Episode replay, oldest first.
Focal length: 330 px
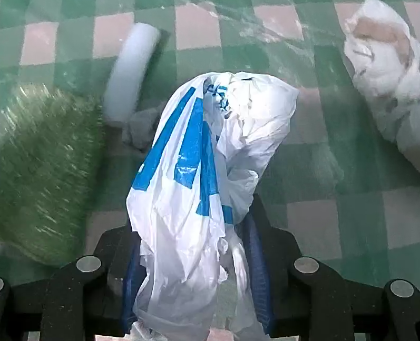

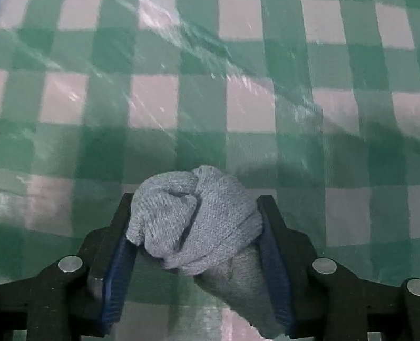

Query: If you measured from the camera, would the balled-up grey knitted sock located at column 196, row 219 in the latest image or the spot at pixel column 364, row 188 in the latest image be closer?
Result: the balled-up grey knitted sock located at column 196, row 219 in the latest image
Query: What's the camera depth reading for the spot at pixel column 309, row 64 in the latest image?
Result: 8 inches
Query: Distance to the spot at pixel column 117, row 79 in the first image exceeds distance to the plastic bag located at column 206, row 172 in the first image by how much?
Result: 4 inches
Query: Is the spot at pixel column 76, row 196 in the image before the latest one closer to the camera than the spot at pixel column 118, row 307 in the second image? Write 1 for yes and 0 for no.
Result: 0
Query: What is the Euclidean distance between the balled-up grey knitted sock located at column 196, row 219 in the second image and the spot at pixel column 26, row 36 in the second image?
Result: 7 inches
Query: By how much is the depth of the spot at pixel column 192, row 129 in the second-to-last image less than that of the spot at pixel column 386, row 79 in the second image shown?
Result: 4 inches
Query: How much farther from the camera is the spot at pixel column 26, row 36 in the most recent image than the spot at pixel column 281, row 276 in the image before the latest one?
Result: 4 inches
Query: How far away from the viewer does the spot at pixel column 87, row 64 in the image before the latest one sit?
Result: 8 inches
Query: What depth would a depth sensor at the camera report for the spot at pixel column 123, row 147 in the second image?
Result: 7 inches
